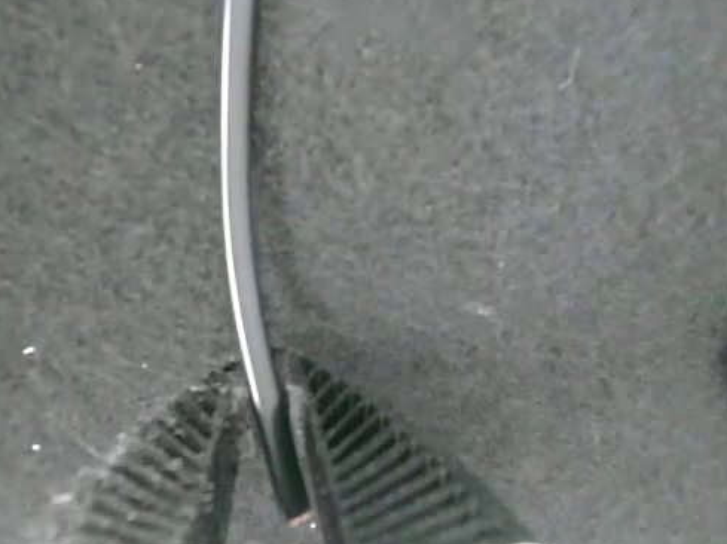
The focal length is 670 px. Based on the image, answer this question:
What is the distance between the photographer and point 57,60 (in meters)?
0.096

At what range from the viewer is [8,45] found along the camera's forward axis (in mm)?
95

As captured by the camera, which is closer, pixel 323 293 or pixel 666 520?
pixel 323 293

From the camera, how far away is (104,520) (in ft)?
0.274

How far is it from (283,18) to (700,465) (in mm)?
112

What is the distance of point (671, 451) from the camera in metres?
0.132

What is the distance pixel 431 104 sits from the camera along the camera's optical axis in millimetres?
104

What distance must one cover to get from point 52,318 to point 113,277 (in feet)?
0.044

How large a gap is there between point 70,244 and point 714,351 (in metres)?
0.112

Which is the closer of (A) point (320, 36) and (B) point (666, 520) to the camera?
(A) point (320, 36)

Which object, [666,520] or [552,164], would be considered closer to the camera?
[552,164]

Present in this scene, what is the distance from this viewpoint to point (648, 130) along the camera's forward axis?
0.355 feet

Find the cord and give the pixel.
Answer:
(241, 232)

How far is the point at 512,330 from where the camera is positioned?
11.9cm

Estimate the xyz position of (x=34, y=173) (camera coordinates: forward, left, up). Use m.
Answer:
(0.102, 0.051, 0.015)

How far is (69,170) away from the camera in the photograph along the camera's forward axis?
102mm

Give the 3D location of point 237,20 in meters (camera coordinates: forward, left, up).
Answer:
(0.096, 0.018, 0.036)

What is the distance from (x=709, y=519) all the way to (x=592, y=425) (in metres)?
0.035
